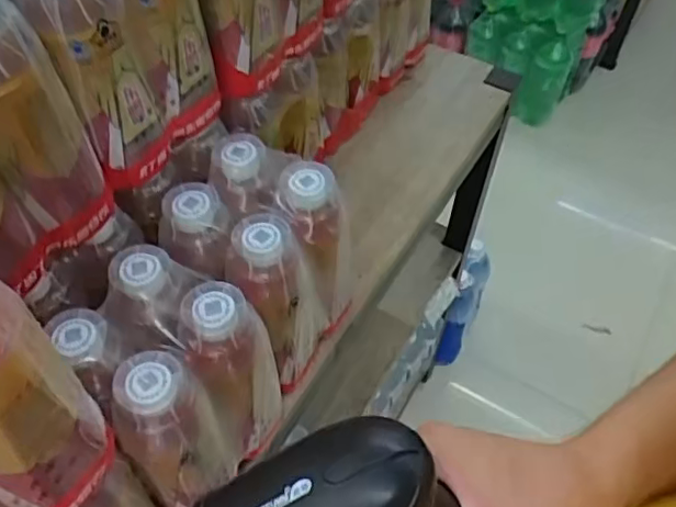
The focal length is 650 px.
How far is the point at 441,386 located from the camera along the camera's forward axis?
1758 millimetres

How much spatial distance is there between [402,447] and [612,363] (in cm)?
173.4

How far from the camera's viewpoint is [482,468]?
299 mm

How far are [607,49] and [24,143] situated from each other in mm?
2520

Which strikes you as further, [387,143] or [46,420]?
[387,143]

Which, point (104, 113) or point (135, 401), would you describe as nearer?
point (135, 401)

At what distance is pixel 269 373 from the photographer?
49.9 cm

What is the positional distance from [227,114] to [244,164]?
0.092 m

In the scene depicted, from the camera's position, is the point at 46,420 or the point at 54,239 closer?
the point at 46,420

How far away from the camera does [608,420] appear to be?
0.352 metres

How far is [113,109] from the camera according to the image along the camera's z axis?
0.443 metres

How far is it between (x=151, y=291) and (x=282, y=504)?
234 millimetres

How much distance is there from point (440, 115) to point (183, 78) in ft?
1.472

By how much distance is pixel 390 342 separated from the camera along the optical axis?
105.3 centimetres

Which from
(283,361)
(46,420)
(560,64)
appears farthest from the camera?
(560,64)

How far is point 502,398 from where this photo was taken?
70.17 inches

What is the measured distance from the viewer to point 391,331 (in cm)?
105.5

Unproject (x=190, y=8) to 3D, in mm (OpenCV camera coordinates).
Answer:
(-106, -177, 465)

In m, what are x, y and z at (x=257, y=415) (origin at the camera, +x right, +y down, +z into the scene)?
(-0.064, 0.128, 0.511)

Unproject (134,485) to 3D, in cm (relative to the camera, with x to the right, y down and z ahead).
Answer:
(-13.7, 15.6, 43.2)

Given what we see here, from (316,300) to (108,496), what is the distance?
22.4 centimetres

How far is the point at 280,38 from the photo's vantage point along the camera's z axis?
567 mm

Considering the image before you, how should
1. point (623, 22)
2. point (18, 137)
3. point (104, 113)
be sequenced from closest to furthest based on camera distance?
point (18, 137), point (104, 113), point (623, 22)
